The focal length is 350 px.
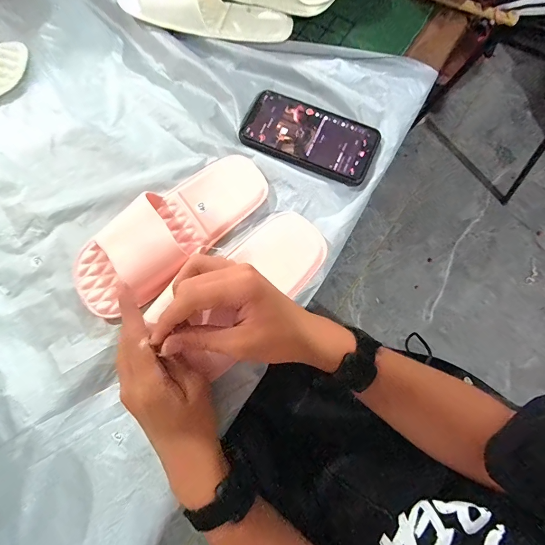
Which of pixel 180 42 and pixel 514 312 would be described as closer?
pixel 180 42

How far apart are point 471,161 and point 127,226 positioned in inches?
48.48

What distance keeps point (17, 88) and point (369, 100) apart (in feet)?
1.524

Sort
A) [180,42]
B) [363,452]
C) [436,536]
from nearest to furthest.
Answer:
[436,536] < [363,452] < [180,42]

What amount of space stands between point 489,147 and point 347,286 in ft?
2.340

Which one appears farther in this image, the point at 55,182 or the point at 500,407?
the point at 55,182

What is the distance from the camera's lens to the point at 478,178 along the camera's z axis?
114.7cm

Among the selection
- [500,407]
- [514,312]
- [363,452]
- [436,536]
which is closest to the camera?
[436,536]

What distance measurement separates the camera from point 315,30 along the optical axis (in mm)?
467

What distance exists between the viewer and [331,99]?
429mm

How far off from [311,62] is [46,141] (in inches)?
13.76

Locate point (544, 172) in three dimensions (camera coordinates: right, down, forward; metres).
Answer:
(0.905, -0.335, 1.148)

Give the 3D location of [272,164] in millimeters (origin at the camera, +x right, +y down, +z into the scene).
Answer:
(-1, -128, 407)

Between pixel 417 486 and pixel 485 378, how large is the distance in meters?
0.768

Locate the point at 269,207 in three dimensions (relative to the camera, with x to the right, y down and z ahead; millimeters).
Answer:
(-4, -76, 401)

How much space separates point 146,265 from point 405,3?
50.2cm

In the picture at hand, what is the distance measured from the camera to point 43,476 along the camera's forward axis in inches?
13.12

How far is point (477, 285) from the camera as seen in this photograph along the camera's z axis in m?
1.053

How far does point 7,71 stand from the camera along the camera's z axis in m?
0.457

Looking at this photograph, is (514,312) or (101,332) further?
(514,312)

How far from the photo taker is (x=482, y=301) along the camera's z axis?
104.2 cm

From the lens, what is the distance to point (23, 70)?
18.33 inches

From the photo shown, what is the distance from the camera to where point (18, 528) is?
0.327 meters
